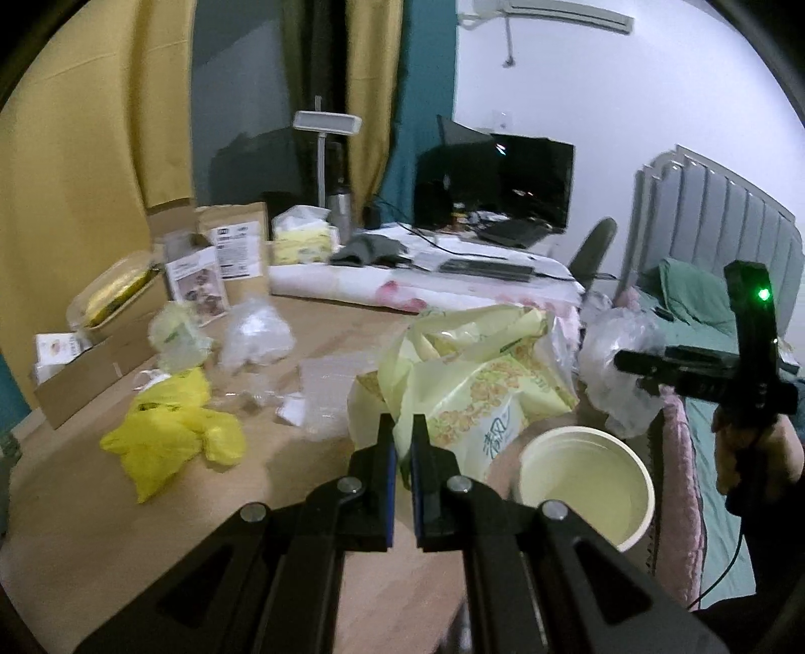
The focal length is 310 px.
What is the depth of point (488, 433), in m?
0.12
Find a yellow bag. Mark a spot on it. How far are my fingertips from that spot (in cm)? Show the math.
Where the fingertips would meet: pixel (396, 424), depth ≈ 13.1 cm
Yellow bag: pixel (482, 373), depth ≈ 13.2 cm
Forward = object depth - fingertip depth = 13.2 - 13.1 = 0.1 cm
Right of the fingertips ≈ 3.7 cm
Down from the fingertips ≈ -2.2 cm
Straight-line distance = √(forward² + right² + down²) = √(0.1² + 3.7² + (-2.2)²) = 4.3 cm
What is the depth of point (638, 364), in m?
0.20
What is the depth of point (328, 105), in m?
0.68
